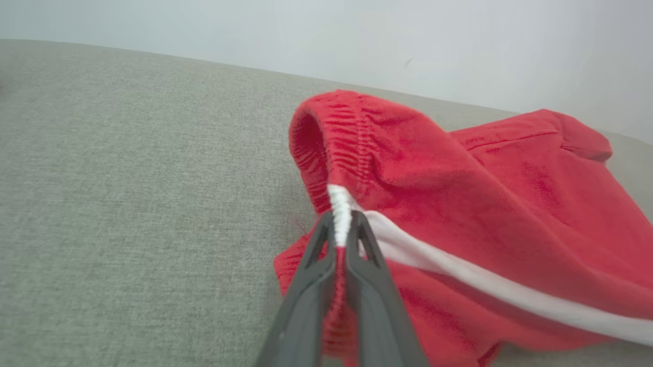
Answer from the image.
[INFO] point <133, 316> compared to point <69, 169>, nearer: point <133, 316>
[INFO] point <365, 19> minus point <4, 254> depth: 0.400 metres
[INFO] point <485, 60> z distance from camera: 0.592 metres
